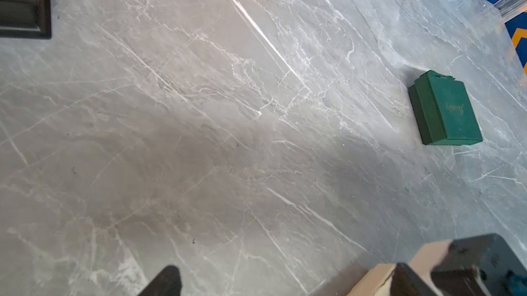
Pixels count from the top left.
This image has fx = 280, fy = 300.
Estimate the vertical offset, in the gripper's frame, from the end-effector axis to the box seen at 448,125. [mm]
Move the gripper 70 millimetres down.
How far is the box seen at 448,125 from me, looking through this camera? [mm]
Its depth is about 345 millimetres.
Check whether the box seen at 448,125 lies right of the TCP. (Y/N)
Y
